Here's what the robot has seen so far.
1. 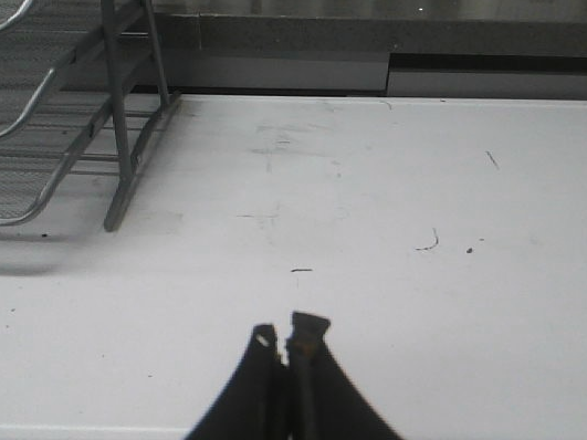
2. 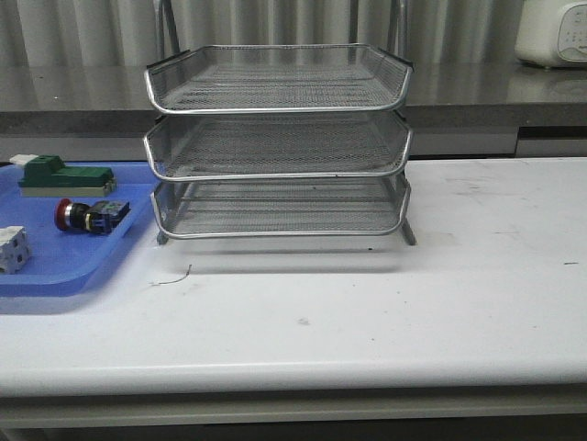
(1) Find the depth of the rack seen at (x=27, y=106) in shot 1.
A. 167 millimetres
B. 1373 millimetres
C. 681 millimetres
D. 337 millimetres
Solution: D.
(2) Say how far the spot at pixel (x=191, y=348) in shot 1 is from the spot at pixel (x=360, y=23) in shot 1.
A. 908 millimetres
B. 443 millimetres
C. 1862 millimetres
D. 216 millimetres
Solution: B.
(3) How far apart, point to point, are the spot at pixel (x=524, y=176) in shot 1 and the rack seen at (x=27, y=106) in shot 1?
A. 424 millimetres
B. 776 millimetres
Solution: A.
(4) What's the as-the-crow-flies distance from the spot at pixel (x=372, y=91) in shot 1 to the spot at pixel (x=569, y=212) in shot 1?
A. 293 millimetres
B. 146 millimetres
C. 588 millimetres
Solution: A.
